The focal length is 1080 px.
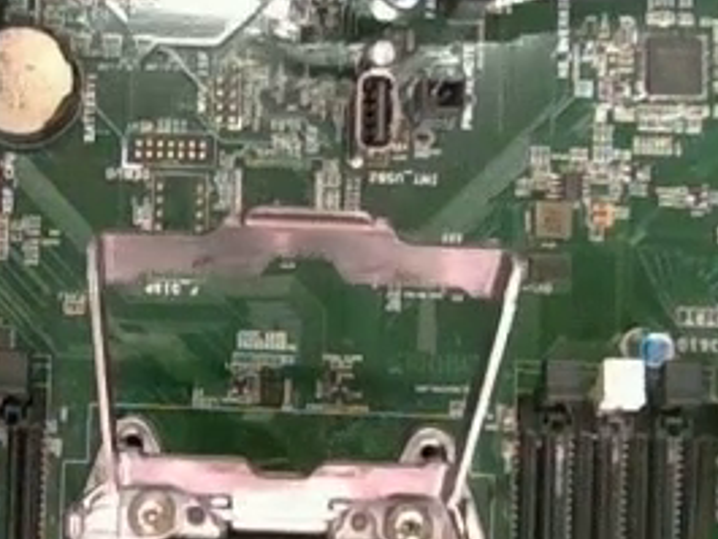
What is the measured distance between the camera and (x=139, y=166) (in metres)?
0.20

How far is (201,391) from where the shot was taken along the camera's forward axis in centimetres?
19.8

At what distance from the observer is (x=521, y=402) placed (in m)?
0.20

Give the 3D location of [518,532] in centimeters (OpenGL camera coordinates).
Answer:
(2.9, -4.8, -20.1)

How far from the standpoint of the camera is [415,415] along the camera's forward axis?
202mm

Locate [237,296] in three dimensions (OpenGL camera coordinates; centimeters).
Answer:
(-2.3, -0.5, -19.9)

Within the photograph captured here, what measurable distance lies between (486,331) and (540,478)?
0.03 metres

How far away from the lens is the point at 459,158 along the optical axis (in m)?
0.21

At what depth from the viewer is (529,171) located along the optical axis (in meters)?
0.21

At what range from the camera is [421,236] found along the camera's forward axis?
0.20 m

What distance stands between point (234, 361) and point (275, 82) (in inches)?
2.08

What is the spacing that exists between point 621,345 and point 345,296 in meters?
0.05

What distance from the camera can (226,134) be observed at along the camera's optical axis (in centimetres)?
20.2

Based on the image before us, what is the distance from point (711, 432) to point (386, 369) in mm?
59

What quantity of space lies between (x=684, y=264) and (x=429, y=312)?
0.05 metres

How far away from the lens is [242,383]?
199 mm

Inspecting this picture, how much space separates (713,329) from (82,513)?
12.2cm

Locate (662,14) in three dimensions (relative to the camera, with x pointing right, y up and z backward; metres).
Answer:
(0.057, 0.048, -0.213)
